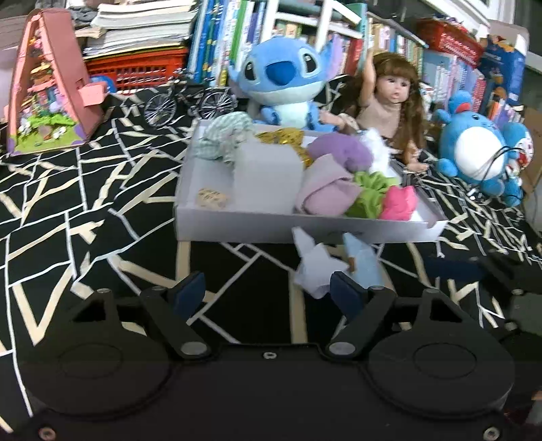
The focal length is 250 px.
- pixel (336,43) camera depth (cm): 38.8
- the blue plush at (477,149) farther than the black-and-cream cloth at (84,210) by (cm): 22.0
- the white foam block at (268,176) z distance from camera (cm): 22.7
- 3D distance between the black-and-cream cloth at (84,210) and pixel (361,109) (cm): 52.0
